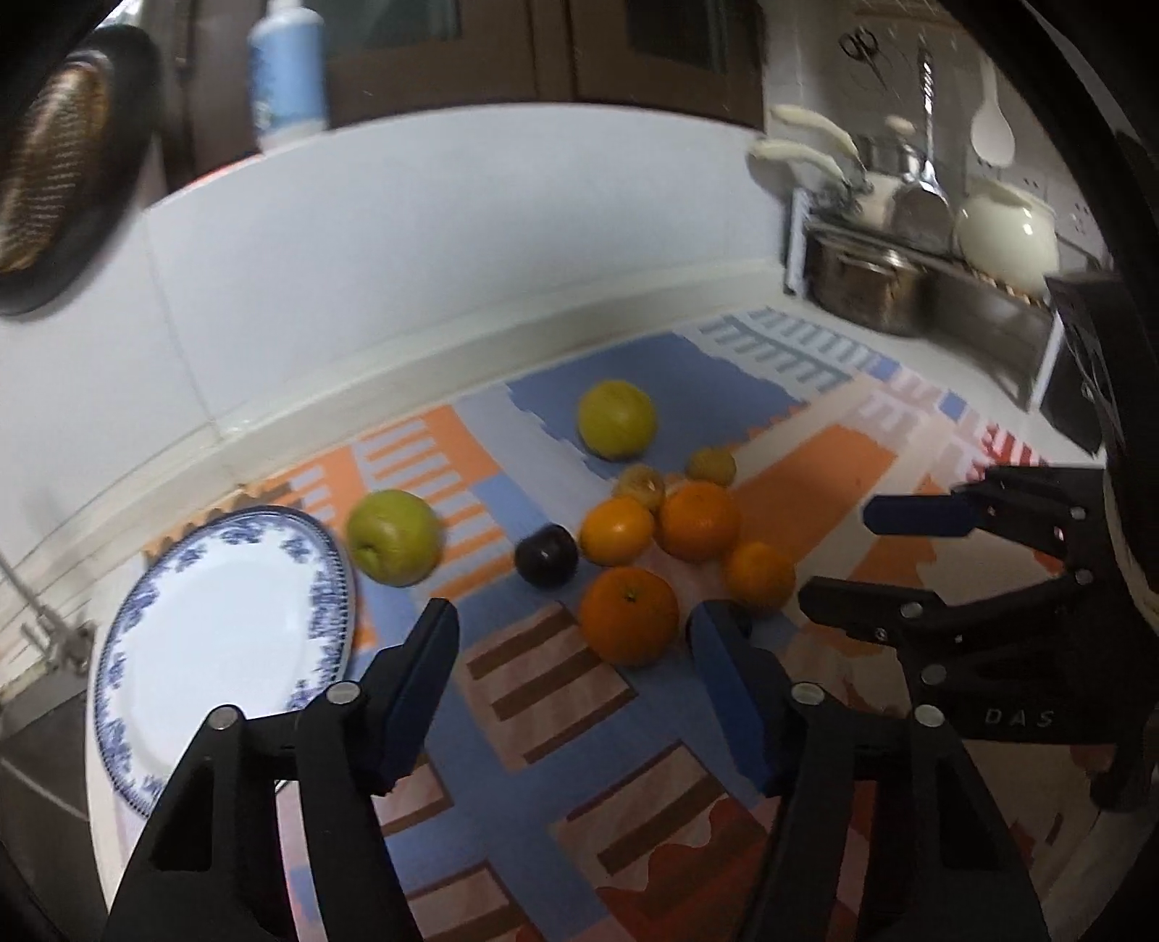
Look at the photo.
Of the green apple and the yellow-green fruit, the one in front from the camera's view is the green apple.
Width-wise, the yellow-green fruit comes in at 2.0 inches.
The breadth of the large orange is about 1.6 inches.
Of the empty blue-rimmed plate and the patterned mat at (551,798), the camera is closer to the patterned mat.
